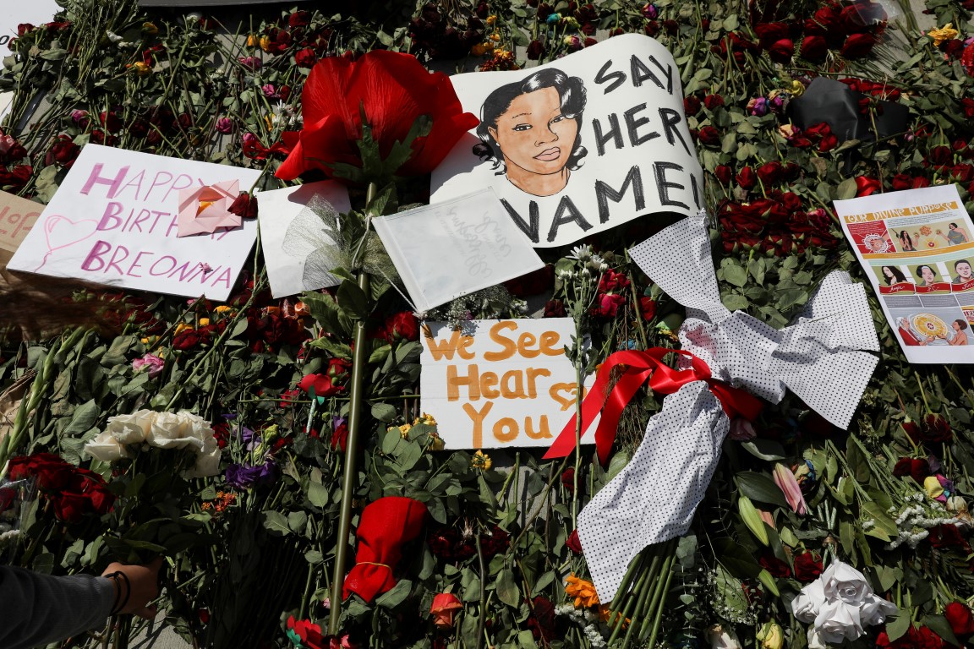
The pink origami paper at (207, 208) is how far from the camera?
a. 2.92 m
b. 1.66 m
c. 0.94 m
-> b. 1.66 m
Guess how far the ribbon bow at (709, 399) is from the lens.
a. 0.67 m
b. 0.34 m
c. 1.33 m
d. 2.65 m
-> c. 1.33 m
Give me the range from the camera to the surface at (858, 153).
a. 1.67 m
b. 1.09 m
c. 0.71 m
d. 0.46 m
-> a. 1.67 m
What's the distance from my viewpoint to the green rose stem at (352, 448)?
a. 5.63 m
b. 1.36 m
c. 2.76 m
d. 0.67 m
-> b. 1.36 m
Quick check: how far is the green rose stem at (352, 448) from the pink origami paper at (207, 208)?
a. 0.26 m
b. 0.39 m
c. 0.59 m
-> c. 0.59 m
